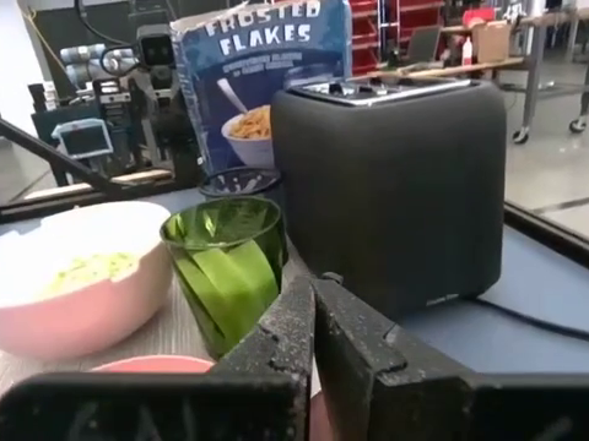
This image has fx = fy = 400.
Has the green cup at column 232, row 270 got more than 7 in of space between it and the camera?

Yes.

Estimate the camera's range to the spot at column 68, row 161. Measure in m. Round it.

About 0.66 m.

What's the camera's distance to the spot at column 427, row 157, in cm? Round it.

About 27 cm.

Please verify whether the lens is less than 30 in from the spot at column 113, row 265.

Yes.

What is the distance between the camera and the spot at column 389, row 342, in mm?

About 67 mm.

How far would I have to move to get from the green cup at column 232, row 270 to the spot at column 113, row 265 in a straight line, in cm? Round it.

About 19 cm.

